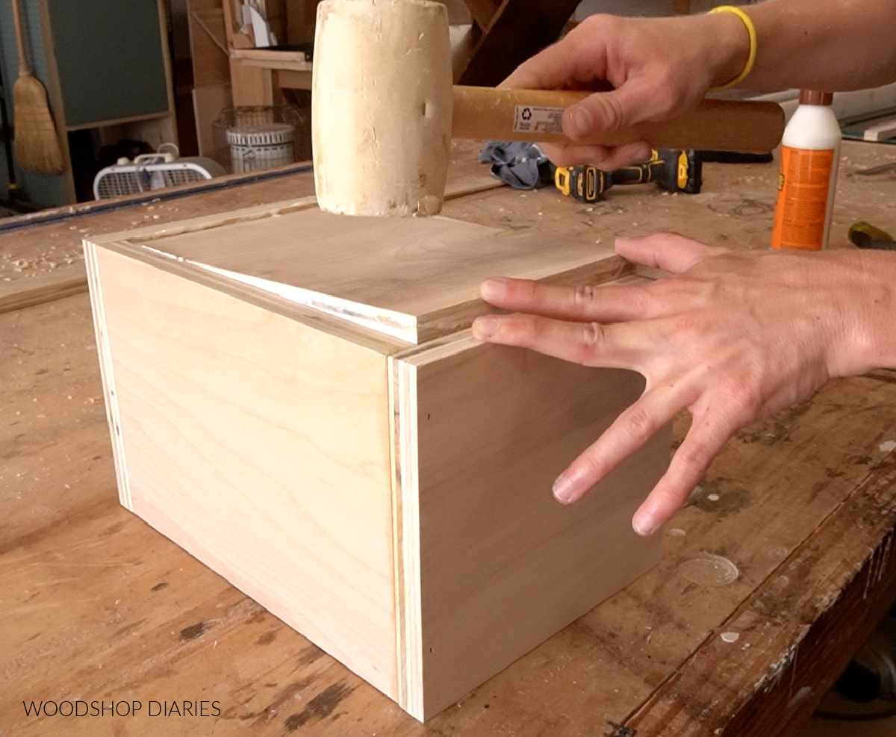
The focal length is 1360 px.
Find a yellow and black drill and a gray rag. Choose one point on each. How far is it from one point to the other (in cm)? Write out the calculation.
Yellow and black drill: at (650, 170), depth ~ 187.8 cm
Gray rag: at (518, 163), depth ~ 190.1 cm
Gap in the image plane ~ 18.3 cm
Depth gap = 190.1 - 187.8 = 2.3 cm
Total distance = sqrt(gap in the image plane**2 + depth gap**2) = sqrt(18.3**2 + 2.3**2) = 18.4 cm
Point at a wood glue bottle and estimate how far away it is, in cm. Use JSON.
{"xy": [807, 174], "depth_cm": 149.8}
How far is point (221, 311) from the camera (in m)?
1.067
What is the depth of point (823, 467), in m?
1.235
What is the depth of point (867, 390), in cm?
135.5
